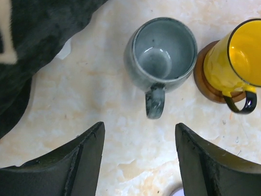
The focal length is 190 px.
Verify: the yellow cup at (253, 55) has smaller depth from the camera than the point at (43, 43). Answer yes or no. no
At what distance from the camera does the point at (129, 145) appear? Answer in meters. The depth is 0.306 meters.
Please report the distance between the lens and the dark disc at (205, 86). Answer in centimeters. About 30.8 centimeters.
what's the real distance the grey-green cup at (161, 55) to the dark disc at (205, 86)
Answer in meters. 0.091 meters
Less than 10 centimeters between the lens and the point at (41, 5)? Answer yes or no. no
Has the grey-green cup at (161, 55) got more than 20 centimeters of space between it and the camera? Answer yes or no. yes
